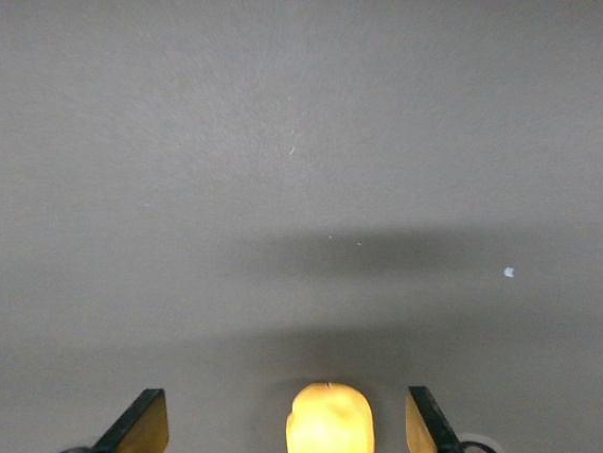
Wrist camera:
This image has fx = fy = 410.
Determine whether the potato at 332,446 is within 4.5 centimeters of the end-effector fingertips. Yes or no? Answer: No.
